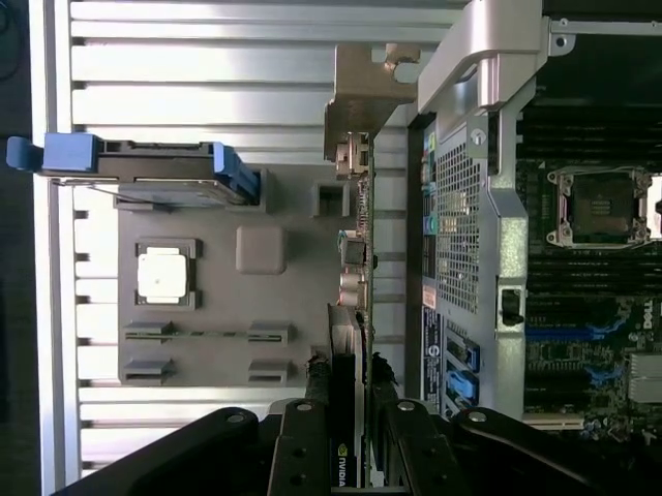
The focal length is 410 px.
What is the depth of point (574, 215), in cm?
36.9
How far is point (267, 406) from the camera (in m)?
0.384
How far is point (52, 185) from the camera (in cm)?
37.3
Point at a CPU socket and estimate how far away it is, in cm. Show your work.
Position in the image: (601, 200)
Endpoints: (558, 207), (645, 207)
Apparent size = 645 − 558 = 87 px
Physical size ≈ 8.1 cm
Distance from the camera = focal length × physical size ÷ apparent size = 410 × 8.1 ÷ 87 = 38.2 cm
